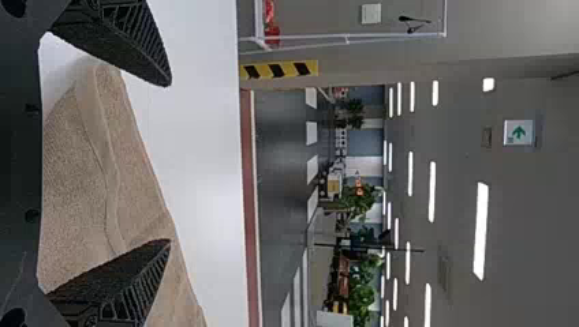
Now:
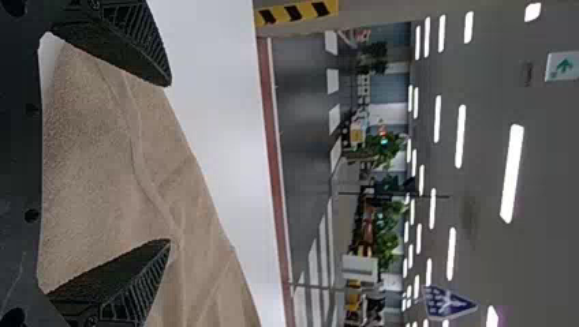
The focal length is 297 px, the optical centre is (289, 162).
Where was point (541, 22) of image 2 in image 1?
[496, 93]
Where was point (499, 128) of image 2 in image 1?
[467, 185]
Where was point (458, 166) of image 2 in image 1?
[431, 220]
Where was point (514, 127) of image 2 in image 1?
[480, 185]
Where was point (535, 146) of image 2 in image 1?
[500, 204]
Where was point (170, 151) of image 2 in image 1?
[145, 207]
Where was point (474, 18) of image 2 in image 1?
[439, 86]
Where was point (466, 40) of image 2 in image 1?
[434, 103]
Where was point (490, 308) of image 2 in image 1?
out of view
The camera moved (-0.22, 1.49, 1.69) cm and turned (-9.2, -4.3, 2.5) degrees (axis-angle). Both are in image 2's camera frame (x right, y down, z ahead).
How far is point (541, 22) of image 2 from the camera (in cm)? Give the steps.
Same point in image 1: (496, 93)
Lens distortion: small
Without the rotation = (496, 93) rotated by (9.2, 4.3, -2.5) degrees = (540, 24)
Parallax in y = 24 - 22 = 2 px, too small to triangulate
Estimated depth ~ 312.8 cm
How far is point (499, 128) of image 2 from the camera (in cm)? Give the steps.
Same point in image 1: (467, 185)
Lens distortion: small
Without the rotation = (467, 185) rotated by (9.2, 4.3, -2.5) degrees = (499, 128)
Parallax in x = 499 - 499 = 0 px, too small to triangulate
Estimated depth ~ 420.1 cm
